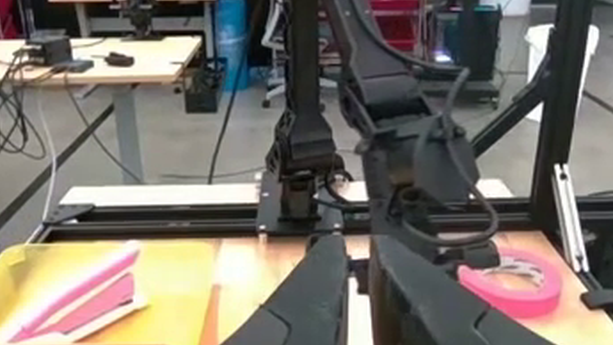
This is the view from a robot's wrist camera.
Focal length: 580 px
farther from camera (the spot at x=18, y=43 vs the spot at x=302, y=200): the spot at x=18, y=43
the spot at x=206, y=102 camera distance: 7.9 ft
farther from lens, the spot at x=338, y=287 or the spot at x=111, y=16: the spot at x=111, y=16
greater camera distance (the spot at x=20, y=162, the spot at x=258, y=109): the spot at x=258, y=109
